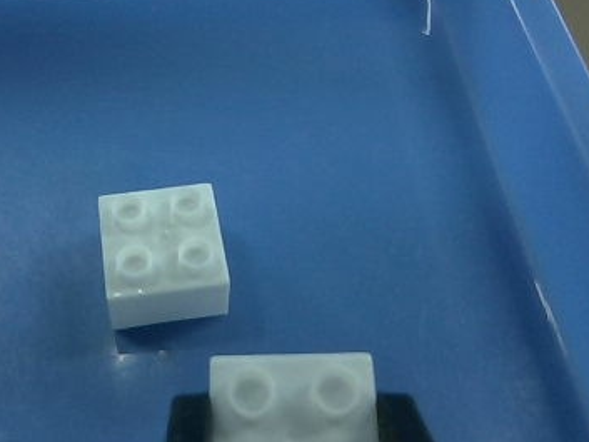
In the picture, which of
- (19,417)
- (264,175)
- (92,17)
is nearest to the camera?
(19,417)

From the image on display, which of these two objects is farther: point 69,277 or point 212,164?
point 212,164

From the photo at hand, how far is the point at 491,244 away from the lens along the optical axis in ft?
0.784

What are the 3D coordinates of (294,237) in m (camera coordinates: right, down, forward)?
(0.000, 0.005, 0.234)

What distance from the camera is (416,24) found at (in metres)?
0.287

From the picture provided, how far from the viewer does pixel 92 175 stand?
238 millimetres

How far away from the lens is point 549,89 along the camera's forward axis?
23.6 centimetres

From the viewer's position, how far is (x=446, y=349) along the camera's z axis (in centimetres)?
22.0

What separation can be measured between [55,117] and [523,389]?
16.4 centimetres

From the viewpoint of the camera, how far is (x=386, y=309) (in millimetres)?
224

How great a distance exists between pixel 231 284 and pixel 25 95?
98 mm

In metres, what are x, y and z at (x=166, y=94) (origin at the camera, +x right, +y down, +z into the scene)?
(-0.044, -0.043, 0.258)

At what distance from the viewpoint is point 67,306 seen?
215mm

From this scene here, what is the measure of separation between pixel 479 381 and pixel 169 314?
0.086 m

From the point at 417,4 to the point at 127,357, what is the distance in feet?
0.566

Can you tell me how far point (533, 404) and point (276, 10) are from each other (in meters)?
0.161

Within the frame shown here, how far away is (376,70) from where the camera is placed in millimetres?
273

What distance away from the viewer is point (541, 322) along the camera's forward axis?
22.7 centimetres

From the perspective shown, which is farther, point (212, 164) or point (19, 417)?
point (212, 164)

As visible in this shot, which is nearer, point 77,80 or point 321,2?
point 77,80

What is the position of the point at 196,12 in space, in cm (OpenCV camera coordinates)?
(-3.6, -7.7, 28.0)

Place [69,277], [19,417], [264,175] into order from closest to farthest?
1. [19,417]
2. [69,277]
3. [264,175]

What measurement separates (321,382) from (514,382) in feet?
0.278
